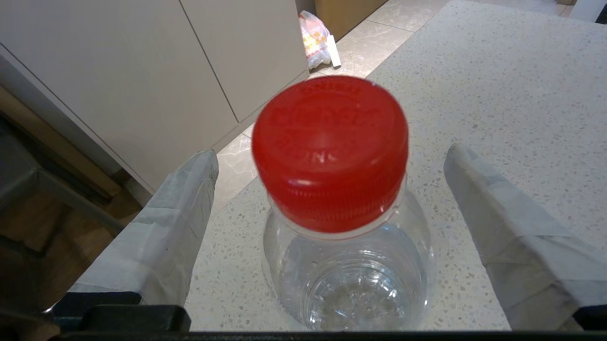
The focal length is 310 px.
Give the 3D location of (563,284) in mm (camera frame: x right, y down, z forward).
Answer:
(62, 27, 73)

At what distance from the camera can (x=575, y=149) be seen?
0.895ft

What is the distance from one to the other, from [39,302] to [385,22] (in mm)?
2333

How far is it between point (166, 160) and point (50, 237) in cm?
71.8

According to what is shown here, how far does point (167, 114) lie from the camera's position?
1285 millimetres

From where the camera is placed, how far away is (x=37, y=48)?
35.82 inches

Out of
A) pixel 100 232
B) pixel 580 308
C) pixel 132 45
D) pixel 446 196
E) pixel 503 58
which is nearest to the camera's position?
pixel 580 308

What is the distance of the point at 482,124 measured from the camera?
30.7cm

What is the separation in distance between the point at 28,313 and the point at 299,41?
5.213 ft

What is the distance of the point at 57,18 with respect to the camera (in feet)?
2.97

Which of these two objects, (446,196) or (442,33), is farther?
(442,33)

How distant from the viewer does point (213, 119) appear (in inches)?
57.10

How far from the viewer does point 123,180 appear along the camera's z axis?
5.130 ft

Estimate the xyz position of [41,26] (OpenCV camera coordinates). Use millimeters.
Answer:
(-769, -428, 889)

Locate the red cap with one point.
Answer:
[330,149]

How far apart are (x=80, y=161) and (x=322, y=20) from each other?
1.43m

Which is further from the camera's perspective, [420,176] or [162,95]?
[162,95]

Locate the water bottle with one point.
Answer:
[349, 227]

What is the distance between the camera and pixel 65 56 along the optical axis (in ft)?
3.15
